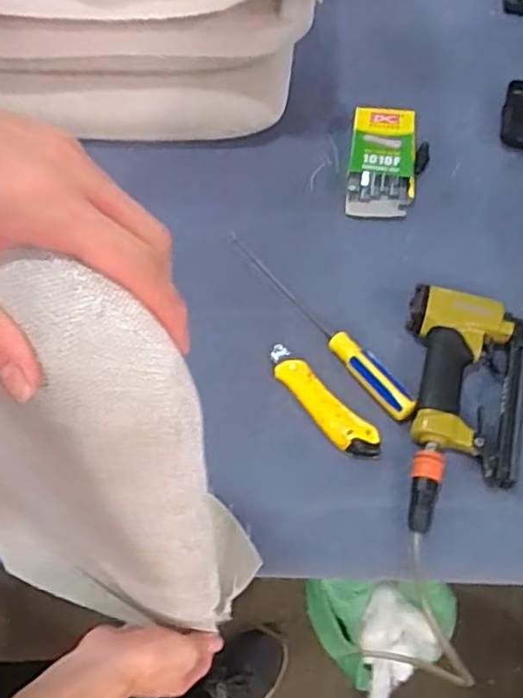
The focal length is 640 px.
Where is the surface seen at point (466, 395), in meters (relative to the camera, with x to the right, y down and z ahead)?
(0.213, 0.048, 0.658)

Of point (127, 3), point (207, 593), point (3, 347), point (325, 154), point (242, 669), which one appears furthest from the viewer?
point (242, 669)

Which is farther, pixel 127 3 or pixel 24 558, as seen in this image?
pixel 127 3

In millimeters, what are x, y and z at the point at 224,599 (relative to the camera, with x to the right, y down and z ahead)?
(-32, 219, 551)

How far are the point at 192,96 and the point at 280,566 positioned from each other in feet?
1.90

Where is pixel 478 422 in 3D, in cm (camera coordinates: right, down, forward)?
(21.9, 7.4, 63.8)

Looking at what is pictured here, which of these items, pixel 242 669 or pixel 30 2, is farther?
pixel 242 669

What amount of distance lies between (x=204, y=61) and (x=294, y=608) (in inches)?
39.34

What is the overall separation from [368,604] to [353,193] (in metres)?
0.49

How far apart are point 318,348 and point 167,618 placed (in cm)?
30.7

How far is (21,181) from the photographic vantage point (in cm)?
25.7

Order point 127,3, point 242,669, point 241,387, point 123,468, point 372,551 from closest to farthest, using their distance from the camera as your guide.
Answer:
1. point 123,468
2. point 372,551
3. point 241,387
4. point 127,3
5. point 242,669

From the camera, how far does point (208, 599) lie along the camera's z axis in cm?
51.3

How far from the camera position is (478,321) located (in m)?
0.66

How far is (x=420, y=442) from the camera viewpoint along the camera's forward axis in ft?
2.02

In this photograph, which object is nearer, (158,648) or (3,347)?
(3,347)

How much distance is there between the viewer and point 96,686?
462 millimetres

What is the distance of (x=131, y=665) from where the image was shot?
0.48 meters

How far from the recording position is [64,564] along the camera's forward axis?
0.58 metres

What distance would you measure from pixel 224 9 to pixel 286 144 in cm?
17.0

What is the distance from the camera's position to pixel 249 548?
55.6 cm

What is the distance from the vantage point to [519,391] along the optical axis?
638 millimetres

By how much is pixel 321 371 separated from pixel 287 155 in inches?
12.47
